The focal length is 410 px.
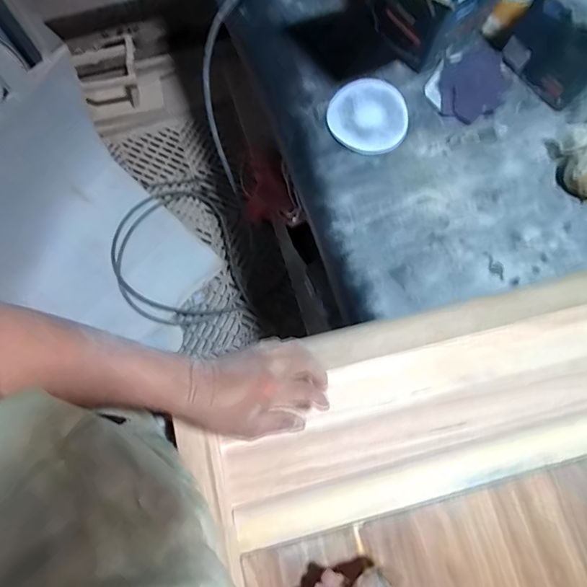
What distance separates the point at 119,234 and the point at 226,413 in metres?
1.044

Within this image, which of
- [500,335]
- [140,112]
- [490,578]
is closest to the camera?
[490,578]

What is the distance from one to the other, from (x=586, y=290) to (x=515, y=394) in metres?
0.160

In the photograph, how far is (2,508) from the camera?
16.4 centimetres

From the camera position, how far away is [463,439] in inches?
17.41

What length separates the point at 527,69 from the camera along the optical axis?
60.2cm

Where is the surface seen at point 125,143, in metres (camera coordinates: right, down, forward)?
(-0.558, -0.501, 1.354)

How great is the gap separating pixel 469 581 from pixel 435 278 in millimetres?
327

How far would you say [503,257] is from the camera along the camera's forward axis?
0.537 metres

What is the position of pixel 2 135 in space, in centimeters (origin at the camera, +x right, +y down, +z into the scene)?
(-71.6, -38.8, 100.0)

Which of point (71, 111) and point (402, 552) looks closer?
point (402, 552)

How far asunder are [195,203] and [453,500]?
1116 millimetres

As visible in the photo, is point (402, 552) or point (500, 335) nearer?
point (402, 552)

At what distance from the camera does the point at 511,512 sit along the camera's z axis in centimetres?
41.2

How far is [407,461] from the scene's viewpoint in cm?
43.7

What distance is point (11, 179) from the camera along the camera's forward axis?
1.066 metres

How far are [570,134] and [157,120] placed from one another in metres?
1.235

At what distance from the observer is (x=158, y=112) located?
137.8 centimetres

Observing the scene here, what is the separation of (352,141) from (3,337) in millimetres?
479

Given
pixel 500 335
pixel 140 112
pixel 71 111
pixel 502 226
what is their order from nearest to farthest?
pixel 500 335, pixel 502 226, pixel 71 111, pixel 140 112

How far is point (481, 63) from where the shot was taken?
61.6 centimetres

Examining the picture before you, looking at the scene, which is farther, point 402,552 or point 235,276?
point 235,276

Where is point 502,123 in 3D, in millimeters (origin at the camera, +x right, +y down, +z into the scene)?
(303, -247, 591)
